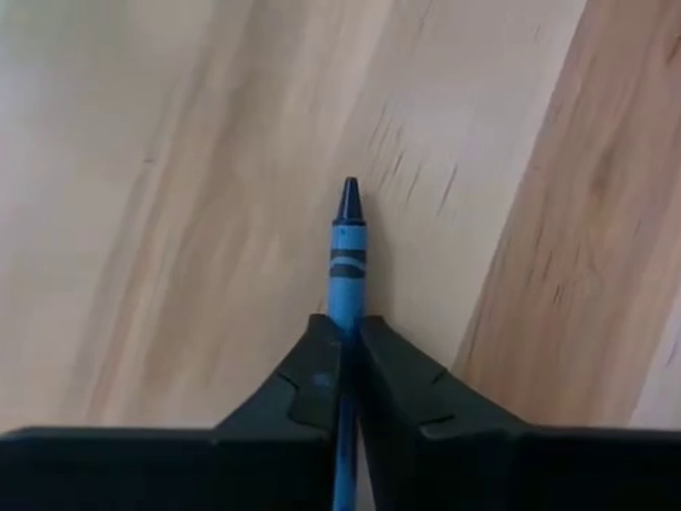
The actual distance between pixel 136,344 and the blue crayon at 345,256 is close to 50 millimetres.
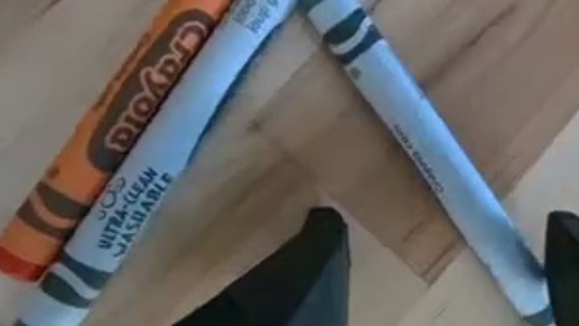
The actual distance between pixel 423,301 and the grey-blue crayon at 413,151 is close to 27 millimetres.
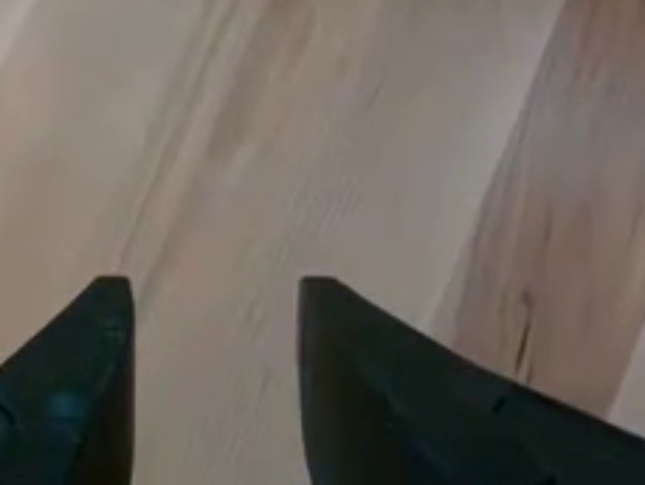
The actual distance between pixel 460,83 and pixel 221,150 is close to 64 millimetres.
